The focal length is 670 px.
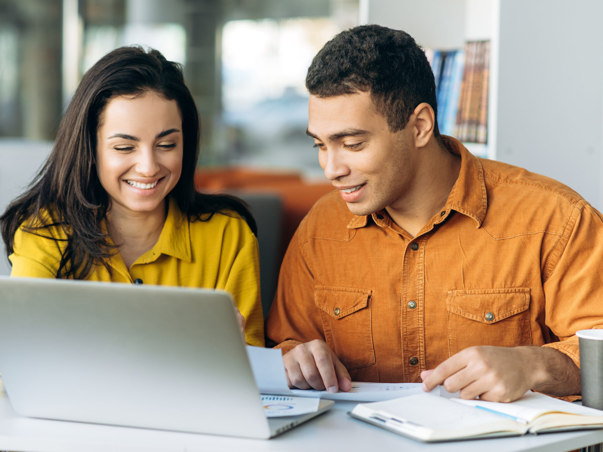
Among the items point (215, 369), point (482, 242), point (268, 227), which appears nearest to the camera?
point (215, 369)

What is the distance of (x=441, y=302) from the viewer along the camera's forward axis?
4.52 feet

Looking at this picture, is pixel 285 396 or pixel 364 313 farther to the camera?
pixel 364 313

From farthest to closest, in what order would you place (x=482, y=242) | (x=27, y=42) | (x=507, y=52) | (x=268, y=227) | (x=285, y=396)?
(x=27, y=42) → (x=268, y=227) → (x=507, y=52) → (x=482, y=242) → (x=285, y=396)

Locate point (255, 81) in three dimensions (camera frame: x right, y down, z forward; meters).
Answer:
(-0.62, -1.92, 8.96)

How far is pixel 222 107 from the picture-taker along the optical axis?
9.12 m

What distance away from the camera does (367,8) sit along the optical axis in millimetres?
2053

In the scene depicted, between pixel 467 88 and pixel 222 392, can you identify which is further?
pixel 467 88

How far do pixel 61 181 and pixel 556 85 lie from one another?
1.33 meters

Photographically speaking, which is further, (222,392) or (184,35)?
(184,35)

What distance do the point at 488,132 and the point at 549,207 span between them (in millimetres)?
647

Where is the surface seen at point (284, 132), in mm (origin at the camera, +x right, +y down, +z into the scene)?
(-219, -1222, 8787)

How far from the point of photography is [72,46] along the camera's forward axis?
8700 mm

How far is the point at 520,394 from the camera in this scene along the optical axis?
1036 millimetres

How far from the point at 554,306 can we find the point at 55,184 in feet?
3.67

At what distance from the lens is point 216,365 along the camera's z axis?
33.5 inches

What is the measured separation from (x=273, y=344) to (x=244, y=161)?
7635 millimetres

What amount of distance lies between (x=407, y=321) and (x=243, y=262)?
42cm

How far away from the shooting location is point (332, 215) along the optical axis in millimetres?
1545

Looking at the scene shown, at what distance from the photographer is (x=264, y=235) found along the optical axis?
2.13m

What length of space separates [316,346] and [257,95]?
803 cm

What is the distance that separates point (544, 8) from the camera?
1842 millimetres

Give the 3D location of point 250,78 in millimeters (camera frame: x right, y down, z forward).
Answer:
(-677, -1962, 8982)
